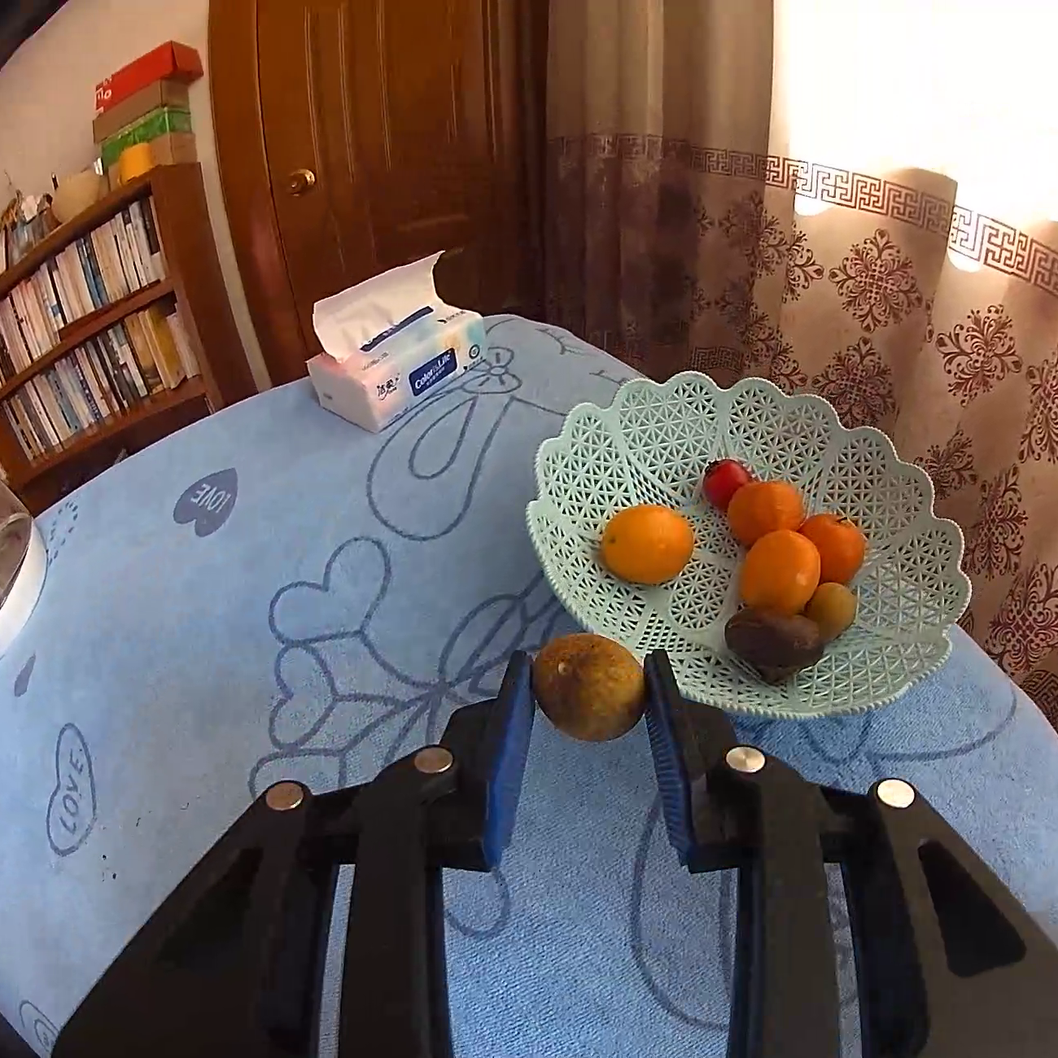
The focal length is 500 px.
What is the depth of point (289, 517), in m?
0.280
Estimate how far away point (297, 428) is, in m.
0.352
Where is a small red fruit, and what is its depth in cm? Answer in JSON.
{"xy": [726, 475], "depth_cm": 27.1}
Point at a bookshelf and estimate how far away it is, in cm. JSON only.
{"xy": [220, 376], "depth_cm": 88.5}
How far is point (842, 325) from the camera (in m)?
0.570
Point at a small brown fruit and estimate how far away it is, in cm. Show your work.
Location: (586, 677)
Opposite edges: (588, 633), (588, 741)
Span in pixels = 741 − 633 = 108 px
True span ≈ 2.5 cm
Depth = focal length × true span ÷ span in pixels = 500 × 2.5 ÷ 108 = 11.6 cm
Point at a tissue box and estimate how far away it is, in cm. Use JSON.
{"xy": [369, 387], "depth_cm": 31.8}
